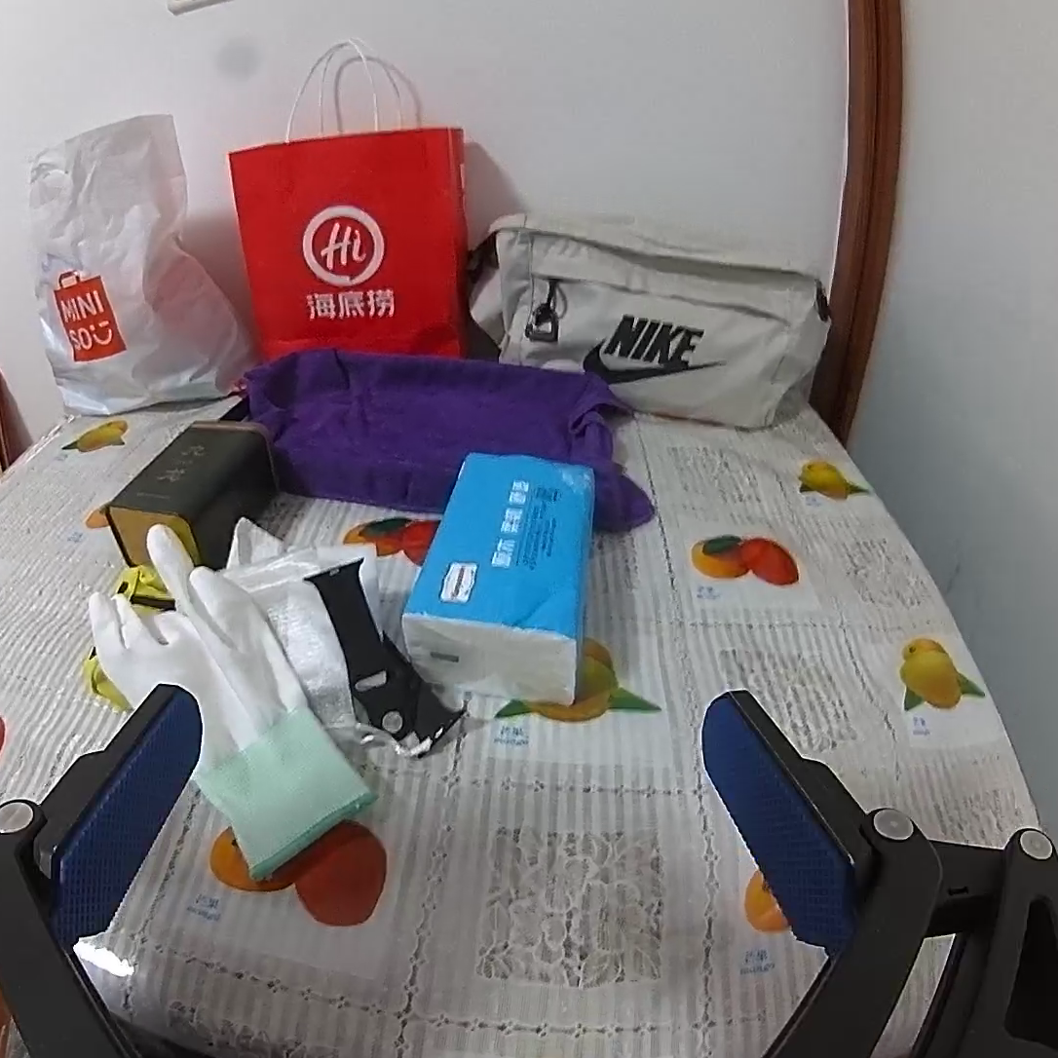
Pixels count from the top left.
**Question:** Determine whether the blue tissue pack is narrower than 50 mm. Answer yes or no.
**Answer:** No

**Question:** Who's closer to the camera, the grey Nike bag at pixel (700, 330) or the blue tissue pack?
**Answer:** The blue tissue pack

**Question:** Please tell me whether the fruit-print cloth at pixel (560, 902) or the red paper bag at pixel (349, 224) is farther from the camera.
**Answer:** The red paper bag

**Question:** Let me know the depth of the purple towel at pixel (359, 427). Report lengths in mm.
**Answer:** 552 mm

